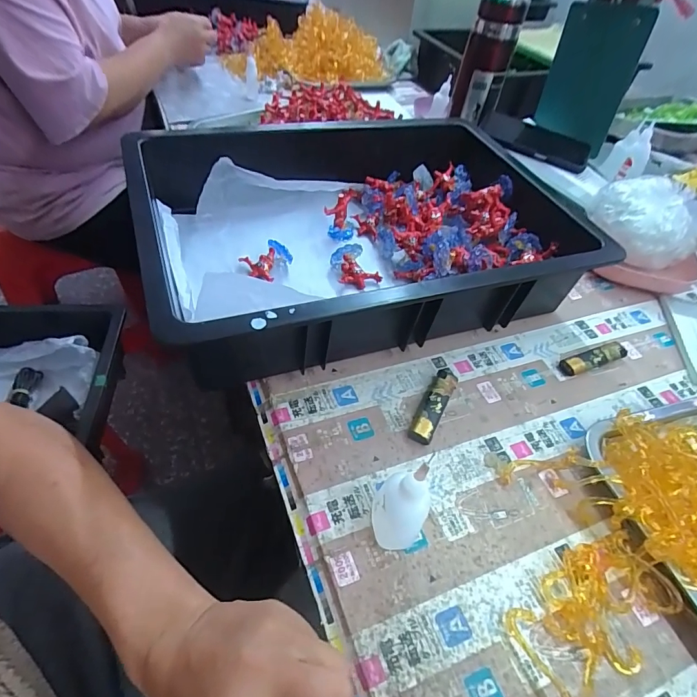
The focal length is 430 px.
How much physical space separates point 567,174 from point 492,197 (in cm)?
18.0

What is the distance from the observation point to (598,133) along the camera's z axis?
2.138ft

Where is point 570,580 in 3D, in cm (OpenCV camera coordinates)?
(15.7, 16.5, 30.2)

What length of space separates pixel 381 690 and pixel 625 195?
0.559 m

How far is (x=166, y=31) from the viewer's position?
82.1 centimetres

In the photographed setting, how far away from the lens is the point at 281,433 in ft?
1.164

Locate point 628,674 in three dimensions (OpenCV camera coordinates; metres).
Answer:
(0.178, 0.208, 0.272)

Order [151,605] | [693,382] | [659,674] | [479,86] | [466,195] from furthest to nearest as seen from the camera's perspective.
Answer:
[479,86] > [466,195] > [693,382] > [659,674] > [151,605]

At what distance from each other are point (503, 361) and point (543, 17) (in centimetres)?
123.5

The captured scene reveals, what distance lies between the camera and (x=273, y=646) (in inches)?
8.29

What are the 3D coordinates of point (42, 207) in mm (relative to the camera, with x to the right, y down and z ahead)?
(-583, -265, 797)

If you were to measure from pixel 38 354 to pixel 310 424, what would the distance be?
534 millimetres

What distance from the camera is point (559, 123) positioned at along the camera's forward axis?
0.671 meters

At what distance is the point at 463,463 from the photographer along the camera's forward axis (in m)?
0.356

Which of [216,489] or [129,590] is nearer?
[129,590]

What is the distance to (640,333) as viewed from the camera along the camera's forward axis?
1.608 feet

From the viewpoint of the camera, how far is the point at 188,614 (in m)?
0.244

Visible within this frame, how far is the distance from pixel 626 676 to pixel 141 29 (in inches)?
48.24

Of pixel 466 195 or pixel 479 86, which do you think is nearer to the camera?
pixel 466 195

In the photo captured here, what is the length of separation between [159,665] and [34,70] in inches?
31.21

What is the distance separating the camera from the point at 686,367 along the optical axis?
0.461 metres

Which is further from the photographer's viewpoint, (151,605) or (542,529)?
(542,529)

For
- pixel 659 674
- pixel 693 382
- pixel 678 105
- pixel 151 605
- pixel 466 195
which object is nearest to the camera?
pixel 151 605
